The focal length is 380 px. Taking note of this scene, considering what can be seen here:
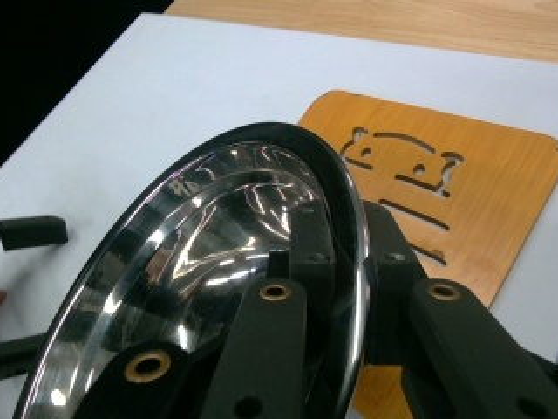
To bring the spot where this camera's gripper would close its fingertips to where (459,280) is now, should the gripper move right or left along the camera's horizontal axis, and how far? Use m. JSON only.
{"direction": "right", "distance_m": 0.056}

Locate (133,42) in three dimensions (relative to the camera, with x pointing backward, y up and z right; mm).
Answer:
(-432, 185, -161)

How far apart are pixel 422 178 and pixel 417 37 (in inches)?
5.43

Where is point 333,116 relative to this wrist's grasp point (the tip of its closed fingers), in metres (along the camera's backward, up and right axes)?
(-0.114, 0.062, 0.016)

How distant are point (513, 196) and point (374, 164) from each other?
67 mm

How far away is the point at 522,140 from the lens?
6.36 inches

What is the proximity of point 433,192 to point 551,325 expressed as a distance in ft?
0.231

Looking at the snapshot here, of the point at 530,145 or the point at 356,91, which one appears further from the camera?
the point at 356,91

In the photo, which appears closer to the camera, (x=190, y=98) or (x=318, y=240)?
(x=318, y=240)

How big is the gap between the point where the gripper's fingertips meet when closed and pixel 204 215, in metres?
0.083

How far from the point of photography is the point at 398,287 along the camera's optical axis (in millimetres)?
75

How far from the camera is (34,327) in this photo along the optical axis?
0.886 ft

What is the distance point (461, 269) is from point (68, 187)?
32.2cm

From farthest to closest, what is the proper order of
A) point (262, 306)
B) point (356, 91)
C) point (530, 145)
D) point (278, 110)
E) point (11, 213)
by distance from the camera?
point (11, 213) → point (278, 110) → point (356, 91) → point (530, 145) → point (262, 306)

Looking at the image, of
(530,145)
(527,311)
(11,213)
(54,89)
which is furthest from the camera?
(54,89)

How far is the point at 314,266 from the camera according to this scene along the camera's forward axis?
77mm

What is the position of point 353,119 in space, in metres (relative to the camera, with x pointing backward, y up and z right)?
(-0.217, 0.052, 0.043)

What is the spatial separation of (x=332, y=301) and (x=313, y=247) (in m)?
0.012

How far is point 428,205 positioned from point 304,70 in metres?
0.144

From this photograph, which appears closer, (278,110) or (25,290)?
(278,110)

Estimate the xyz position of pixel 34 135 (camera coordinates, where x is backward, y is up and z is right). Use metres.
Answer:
(-0.435, 0.082, -0.268)

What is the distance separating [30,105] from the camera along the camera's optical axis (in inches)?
22.88

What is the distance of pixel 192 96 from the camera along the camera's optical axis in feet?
1.036

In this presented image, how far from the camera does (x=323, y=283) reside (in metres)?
0.077

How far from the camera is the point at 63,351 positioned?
0.540 ft

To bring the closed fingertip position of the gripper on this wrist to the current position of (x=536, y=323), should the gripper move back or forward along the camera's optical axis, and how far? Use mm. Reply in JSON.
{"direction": "forward", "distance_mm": 20}

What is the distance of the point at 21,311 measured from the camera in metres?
0.286
